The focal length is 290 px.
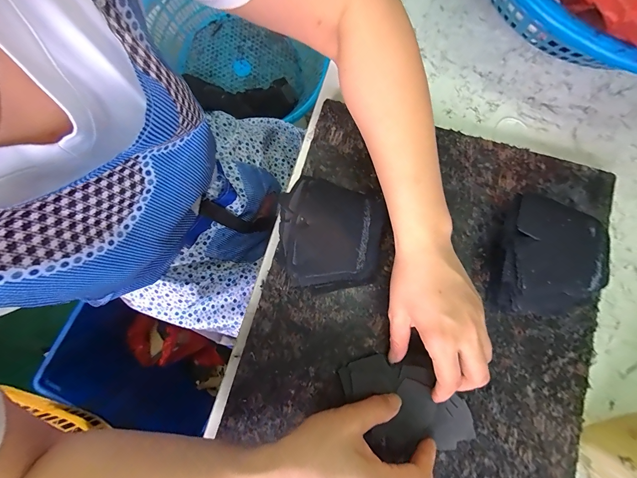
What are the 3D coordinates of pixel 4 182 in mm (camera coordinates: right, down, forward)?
(-183, -33, 173)

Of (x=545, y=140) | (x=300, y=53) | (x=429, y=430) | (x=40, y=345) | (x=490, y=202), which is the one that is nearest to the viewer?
(x=429, y=430)

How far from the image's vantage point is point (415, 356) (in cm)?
28.7

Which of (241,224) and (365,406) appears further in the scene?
(241,224)

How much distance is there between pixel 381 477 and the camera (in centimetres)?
22.9

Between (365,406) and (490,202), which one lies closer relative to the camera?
(365,406)

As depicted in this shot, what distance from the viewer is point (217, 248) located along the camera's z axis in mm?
435

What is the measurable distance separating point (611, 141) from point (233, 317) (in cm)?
57.2

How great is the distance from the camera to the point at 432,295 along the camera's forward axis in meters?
0.239

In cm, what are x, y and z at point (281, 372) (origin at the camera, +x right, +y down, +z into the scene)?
(-3.9, 14.3, 31.2)

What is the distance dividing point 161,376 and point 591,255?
39.58 inches

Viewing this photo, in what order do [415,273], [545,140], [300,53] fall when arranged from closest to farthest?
[415,273]
[545,140]
[300,53]

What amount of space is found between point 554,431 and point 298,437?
26.4cm

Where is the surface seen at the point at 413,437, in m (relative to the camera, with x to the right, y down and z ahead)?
(0.095, 0.198, 0.288)

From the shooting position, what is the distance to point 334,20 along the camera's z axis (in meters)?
0.228

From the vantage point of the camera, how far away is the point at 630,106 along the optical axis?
375mm

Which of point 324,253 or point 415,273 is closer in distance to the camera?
point 415,273

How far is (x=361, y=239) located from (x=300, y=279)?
0.239ft

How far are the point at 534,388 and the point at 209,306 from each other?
432 millimetres

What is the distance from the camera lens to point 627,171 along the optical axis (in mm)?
360

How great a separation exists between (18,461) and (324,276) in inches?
11.01

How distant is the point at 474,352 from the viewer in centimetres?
24.1

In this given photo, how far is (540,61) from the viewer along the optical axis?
389 millimetres
